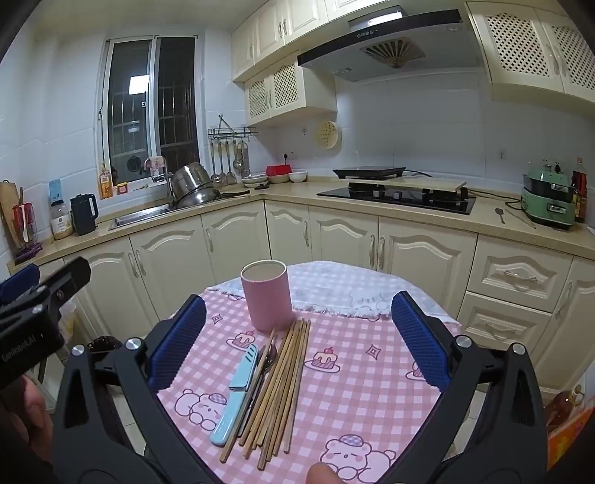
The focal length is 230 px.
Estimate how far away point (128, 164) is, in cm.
133.9
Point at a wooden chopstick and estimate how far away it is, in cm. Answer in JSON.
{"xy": [240, 416], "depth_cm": 20.8}
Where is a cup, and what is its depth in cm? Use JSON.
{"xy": [265, 283], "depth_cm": 35.3}
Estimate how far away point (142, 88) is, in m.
1.24
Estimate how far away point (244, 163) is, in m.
1.91
